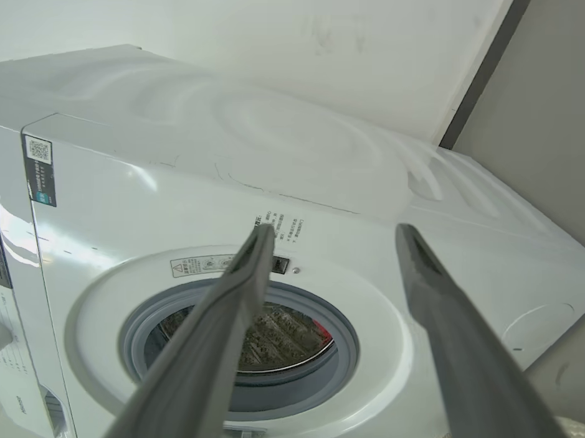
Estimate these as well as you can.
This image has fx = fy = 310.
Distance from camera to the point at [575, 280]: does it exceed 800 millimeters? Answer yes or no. No
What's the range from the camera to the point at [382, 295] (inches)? 14.4 inches
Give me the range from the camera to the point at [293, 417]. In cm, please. 56.6 centimeters
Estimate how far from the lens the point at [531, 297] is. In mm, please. 376 millimeters
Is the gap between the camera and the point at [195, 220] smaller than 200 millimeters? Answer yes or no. No
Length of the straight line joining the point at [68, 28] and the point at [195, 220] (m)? 0.753 meters
